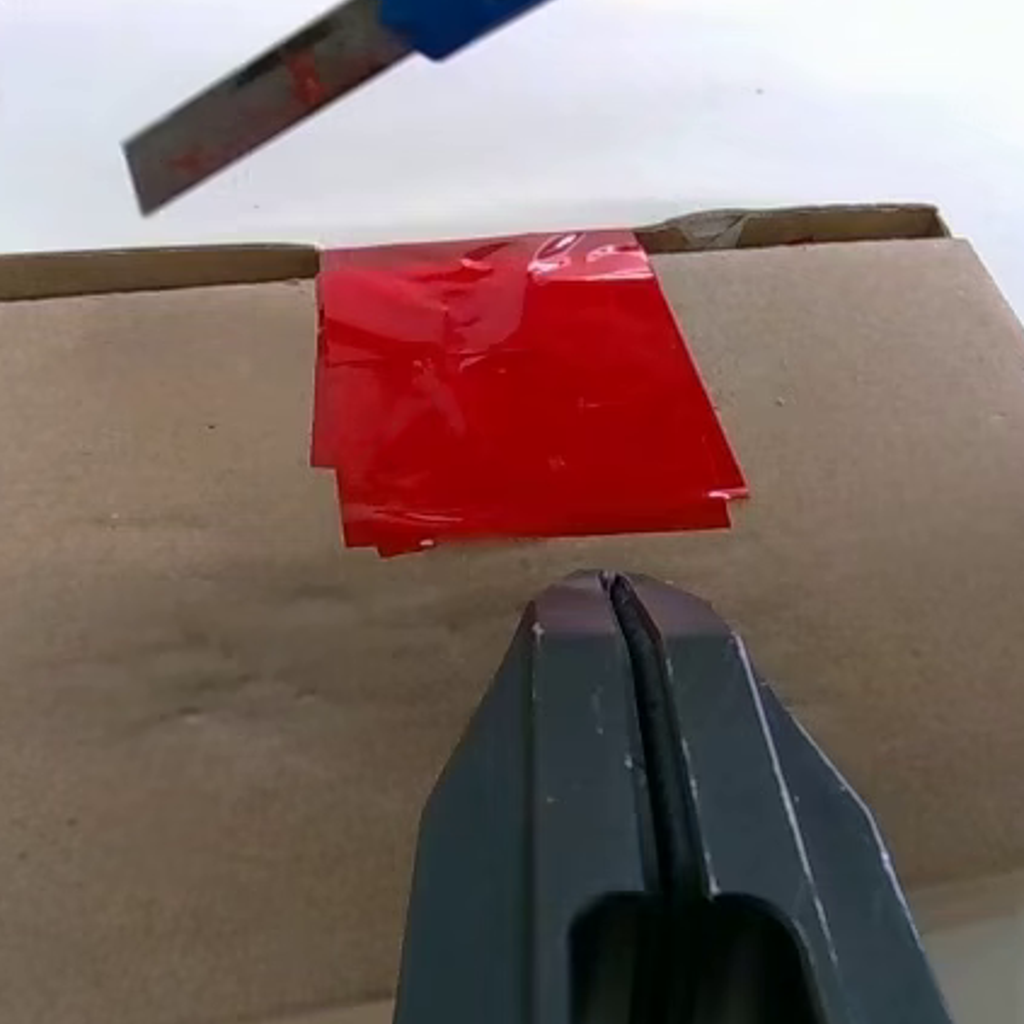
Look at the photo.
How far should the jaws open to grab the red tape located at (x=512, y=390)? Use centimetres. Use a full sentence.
Measured across, the red tape located at (x=512, y=390) comes to 4.9 centimetres.

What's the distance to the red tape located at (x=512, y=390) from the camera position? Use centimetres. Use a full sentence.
The red tape located at (x=512, y=390) lies at roughly 12.2 centimetres from the camera.

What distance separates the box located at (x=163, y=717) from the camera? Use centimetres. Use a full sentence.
The box located at (x=163, y=717) sits 9.6 centimetres from the camera.

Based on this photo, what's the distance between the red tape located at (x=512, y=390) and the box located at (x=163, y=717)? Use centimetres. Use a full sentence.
The red tape located at (x=512, y=390) and the box located at (x=163, y=717) sit about 5.7 centimetres from each other.

